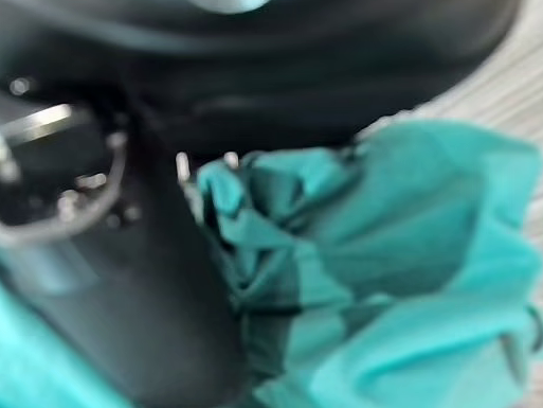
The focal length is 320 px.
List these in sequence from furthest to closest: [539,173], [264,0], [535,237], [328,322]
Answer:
[535,237]
[539,173]
[328,322]
[264,0]

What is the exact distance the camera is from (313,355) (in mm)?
84

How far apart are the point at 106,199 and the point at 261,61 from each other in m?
0.04

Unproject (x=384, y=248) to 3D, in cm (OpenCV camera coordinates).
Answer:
(3.2, 1.3, 9.2)

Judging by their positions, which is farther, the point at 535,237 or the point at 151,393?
the point at 535,237

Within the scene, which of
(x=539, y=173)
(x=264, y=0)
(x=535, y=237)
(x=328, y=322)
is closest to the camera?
(x=264, y=0)

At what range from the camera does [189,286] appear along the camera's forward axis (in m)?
0.06

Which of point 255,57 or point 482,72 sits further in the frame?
point 482,72

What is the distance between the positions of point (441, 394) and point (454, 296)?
0.094ft

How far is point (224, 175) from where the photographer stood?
0.08 metres

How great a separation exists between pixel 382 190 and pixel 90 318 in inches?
3.07

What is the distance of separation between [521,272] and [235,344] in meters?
0.10

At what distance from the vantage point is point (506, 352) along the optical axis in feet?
0.30

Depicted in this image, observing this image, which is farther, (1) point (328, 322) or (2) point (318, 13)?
(1) point (328, 322)

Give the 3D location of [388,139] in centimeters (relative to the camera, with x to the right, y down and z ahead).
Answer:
(3.3, -1.8, 9.5)

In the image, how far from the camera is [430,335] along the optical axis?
0.09m

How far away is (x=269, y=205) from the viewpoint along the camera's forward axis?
0.09 m

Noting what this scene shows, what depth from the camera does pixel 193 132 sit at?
0.257 feet

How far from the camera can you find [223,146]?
0.09 metres

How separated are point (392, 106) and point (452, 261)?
5.1 centimetres

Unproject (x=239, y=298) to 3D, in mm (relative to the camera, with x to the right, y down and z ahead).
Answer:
(-8, 24, 80)

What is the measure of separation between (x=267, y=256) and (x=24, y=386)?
6.0cm

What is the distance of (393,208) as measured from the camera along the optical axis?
0.303 feet
